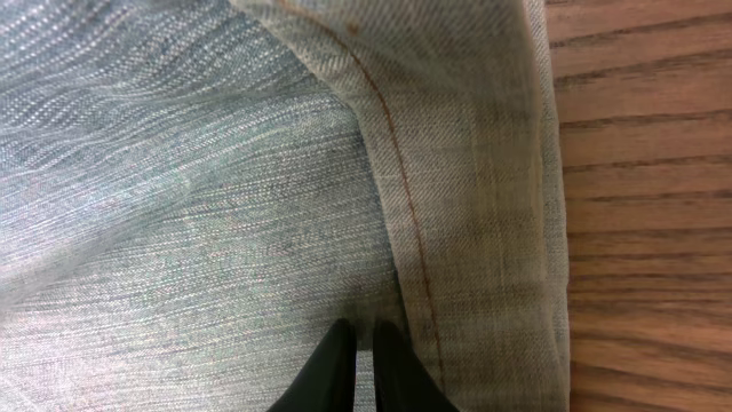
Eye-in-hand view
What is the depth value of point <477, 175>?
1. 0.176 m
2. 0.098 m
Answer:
2.
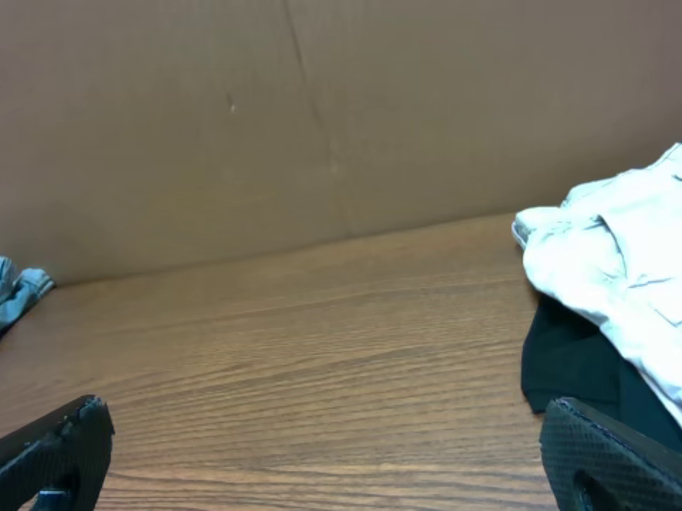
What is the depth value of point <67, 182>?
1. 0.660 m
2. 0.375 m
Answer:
1.
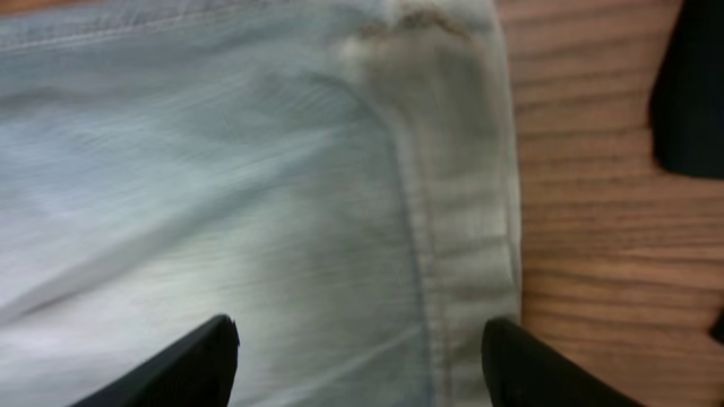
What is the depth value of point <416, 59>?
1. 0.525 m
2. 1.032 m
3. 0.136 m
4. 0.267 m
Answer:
3.
